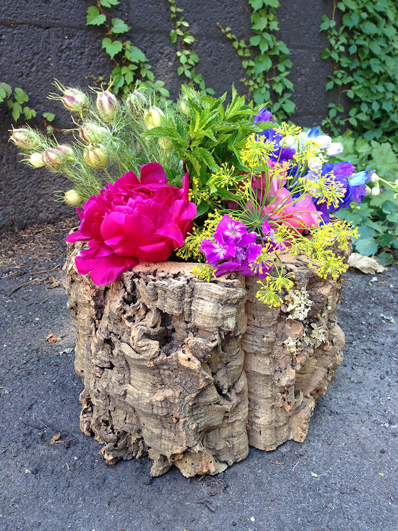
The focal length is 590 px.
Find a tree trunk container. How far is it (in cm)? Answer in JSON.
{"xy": [200, 362], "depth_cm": 50.4}
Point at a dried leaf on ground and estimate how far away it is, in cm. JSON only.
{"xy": [365, 264], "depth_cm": 95.0}
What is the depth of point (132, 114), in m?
0.582
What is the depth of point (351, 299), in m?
0.862
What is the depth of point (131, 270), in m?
0.517
